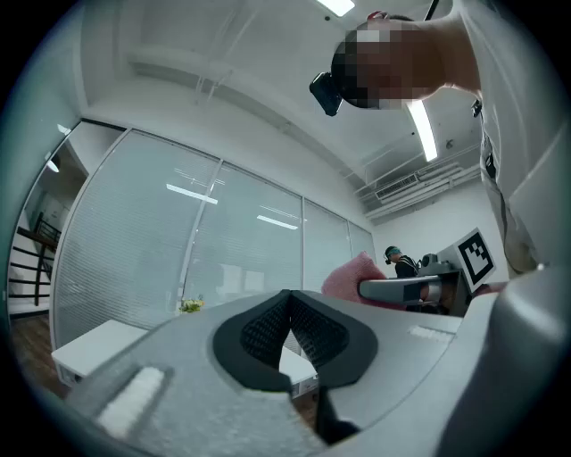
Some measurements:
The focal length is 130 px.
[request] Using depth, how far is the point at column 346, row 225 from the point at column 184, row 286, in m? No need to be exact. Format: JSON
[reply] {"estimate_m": 2.42}
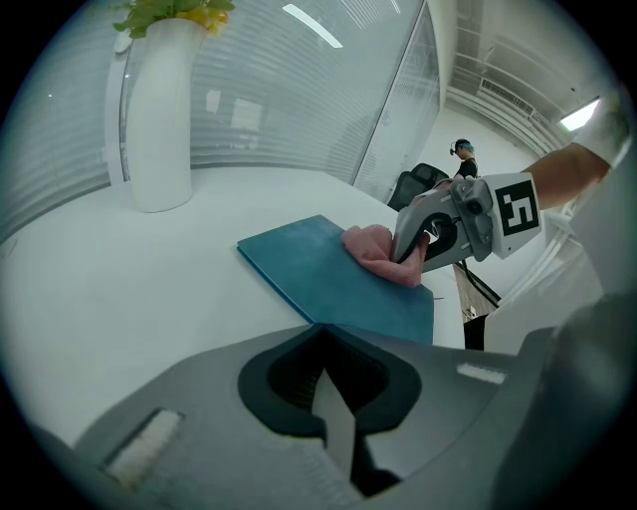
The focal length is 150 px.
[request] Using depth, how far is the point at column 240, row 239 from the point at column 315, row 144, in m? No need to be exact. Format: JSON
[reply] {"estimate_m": 0.57}
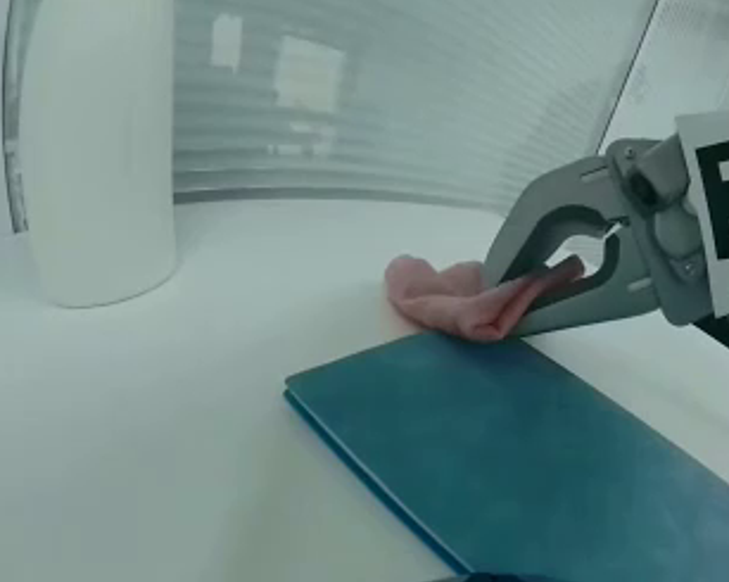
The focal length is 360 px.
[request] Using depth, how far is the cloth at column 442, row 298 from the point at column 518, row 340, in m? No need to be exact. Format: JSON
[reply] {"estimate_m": 0.07}
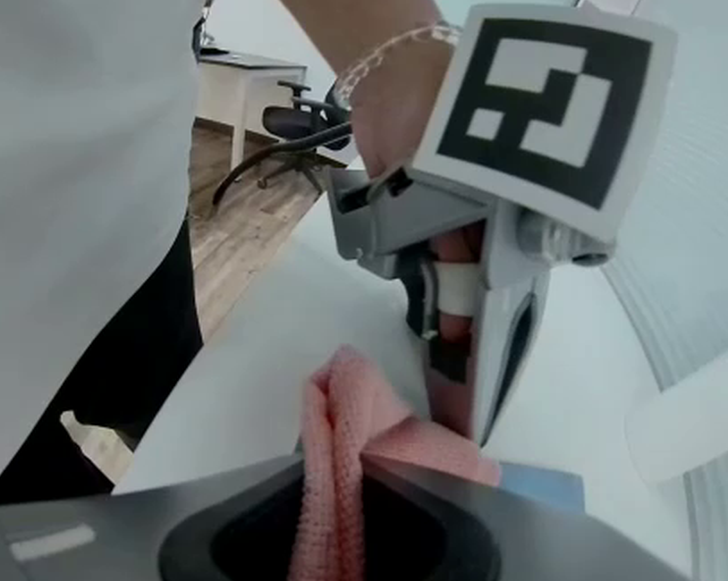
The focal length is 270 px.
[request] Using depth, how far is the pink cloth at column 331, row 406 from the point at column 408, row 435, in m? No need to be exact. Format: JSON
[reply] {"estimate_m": 0.04}
